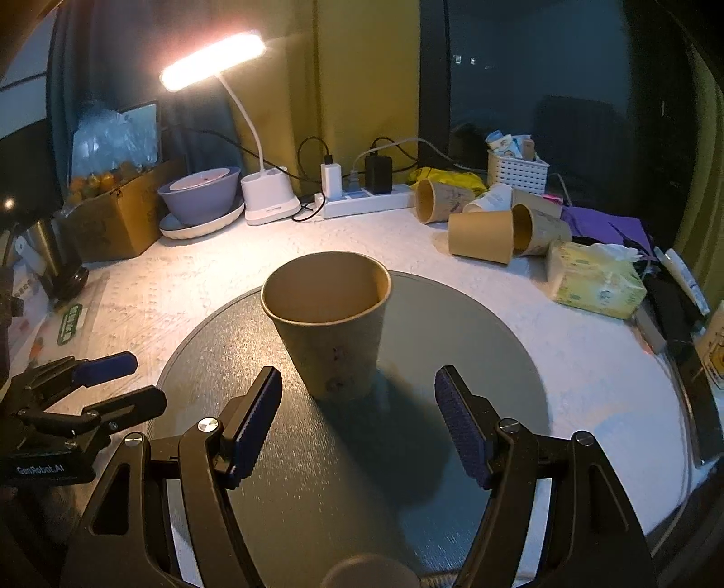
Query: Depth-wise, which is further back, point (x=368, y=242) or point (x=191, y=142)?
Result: Comparing point (x=191, y=142) and point (x=368, y=242), the more distant object is point (x=191, y=142).
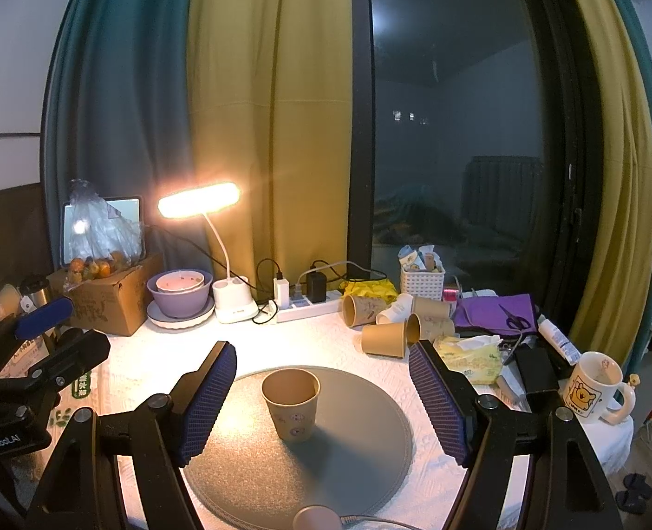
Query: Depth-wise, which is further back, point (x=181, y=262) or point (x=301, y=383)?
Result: Comparing point (x=301, y=383) and point (x=181, y=262), the more distant object is point (x=181, y=262).
